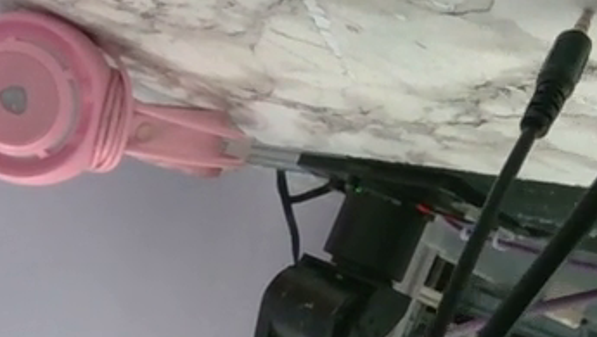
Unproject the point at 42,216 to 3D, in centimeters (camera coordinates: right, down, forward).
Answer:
(-24.7, 4.7, 71.5)

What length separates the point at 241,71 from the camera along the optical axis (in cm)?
40.4

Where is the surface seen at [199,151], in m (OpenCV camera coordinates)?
(-0.066, -0.010, 0.499)

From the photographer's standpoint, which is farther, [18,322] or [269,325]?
[18,322]

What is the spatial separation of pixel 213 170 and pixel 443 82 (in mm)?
278

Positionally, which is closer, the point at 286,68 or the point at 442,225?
the point at 286,68

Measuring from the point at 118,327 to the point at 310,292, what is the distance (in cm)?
32.4

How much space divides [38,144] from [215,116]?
0.125 meters

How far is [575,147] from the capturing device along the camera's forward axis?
29.2cm

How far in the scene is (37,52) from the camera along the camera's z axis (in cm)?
43.8

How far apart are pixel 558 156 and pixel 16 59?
30.1cm

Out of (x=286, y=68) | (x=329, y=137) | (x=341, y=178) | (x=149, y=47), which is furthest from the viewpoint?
(x=341, y=178)

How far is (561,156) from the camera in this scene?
1.026ft

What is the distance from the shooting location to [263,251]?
0.831 meters

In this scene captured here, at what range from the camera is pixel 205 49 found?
0.389 m

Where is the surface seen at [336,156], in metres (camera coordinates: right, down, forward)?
(0.027, -0.008, 0.561)

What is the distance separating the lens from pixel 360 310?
1.651ft

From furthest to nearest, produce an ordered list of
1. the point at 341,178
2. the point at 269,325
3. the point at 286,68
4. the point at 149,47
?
the point at 341,178, the point at 269,325, the point at 149,47, the point at 286,68

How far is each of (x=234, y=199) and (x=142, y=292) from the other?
13.9 cm

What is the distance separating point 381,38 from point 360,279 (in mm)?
285

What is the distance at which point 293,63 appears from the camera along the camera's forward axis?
344mm

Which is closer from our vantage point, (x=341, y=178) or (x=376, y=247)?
(x=376, y=247)

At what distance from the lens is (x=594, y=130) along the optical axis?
26.6 centimetres
